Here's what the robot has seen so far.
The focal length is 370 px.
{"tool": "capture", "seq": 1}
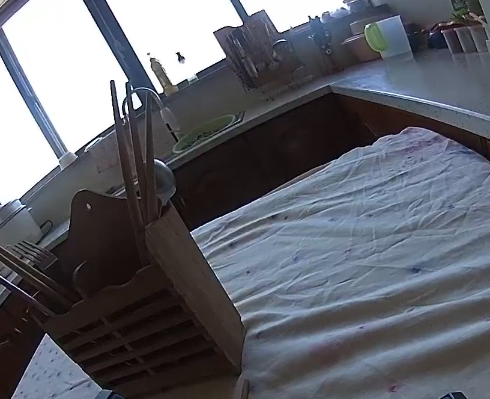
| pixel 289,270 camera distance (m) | 0.38 |
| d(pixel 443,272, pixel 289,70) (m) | 1.50 |
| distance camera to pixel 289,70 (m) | 1.61 |
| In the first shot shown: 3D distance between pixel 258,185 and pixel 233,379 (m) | 1.15 |
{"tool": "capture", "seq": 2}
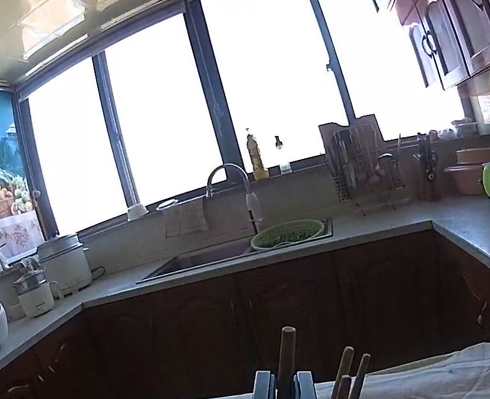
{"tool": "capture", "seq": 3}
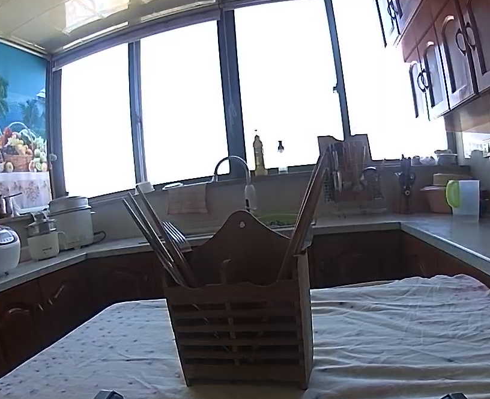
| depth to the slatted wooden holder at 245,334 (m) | 0.36 |
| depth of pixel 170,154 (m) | 2.35 |
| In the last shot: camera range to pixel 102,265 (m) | 1.63 |
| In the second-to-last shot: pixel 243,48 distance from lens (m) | 1.95 |
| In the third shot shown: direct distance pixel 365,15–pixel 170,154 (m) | 1.54 |
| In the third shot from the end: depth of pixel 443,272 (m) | 0.26 |
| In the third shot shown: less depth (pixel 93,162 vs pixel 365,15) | pixel 365,15 |
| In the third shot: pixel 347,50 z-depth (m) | 2.13 |
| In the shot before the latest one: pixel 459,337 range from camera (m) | 0.93 |
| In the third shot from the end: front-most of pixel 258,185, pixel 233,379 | pixel 233,379 |
